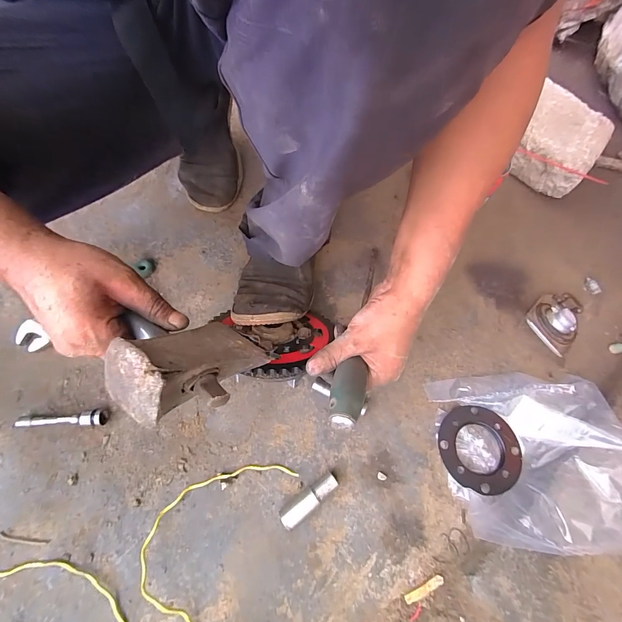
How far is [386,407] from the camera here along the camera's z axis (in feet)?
1.44

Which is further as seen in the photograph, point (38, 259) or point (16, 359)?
point (16, 359)

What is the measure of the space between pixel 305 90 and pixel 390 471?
0.42 metres

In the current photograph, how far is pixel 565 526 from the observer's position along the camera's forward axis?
35.0 centimetres

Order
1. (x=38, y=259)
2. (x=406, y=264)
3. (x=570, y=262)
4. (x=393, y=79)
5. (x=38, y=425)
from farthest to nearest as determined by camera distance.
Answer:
(x=570, y=262) → (x=38, y=425) → (x=406, y=264) → (x=38, y=259) → (x=393, y=79)

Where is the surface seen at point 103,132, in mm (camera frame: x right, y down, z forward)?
(-243, -209, 381)

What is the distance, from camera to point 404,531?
1.281 feet

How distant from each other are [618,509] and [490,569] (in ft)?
0.51

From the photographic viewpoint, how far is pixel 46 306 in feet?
0.79

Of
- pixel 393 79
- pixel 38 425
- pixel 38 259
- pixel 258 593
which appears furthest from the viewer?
pixel 38 425

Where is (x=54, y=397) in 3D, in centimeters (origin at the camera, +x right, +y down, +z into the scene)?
(-34.3, 11.6, 43.5)

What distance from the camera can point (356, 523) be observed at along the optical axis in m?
0.39

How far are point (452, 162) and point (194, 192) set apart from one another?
1.304 ft

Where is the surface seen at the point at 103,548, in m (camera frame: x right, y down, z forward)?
(-0.244, 0.280, 0.382)

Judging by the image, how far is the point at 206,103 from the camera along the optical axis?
46.4 cm

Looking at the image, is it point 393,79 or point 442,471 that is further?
point 442,471

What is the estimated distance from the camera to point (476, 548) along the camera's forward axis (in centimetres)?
37.8

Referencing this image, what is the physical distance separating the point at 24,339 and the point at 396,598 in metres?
0.57

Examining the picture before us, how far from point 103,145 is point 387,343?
404 mm

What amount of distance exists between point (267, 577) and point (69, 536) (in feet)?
0.78

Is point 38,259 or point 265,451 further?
point 265,451

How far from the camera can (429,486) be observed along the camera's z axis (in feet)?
1.34

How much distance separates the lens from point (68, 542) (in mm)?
383
